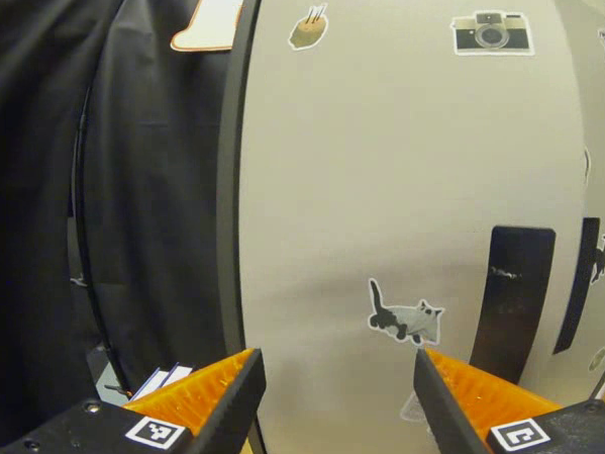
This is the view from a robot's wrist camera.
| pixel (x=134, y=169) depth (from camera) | 0.594 m |
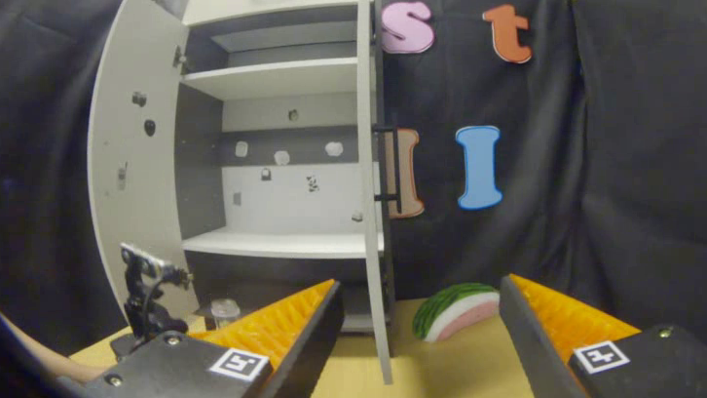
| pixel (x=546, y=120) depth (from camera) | 0.909 m |
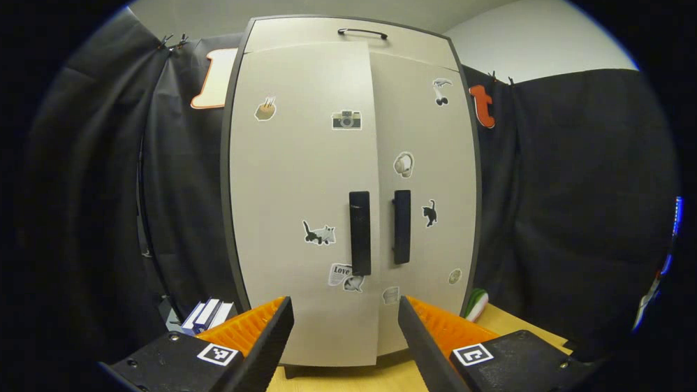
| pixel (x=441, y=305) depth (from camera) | 0.427 m |
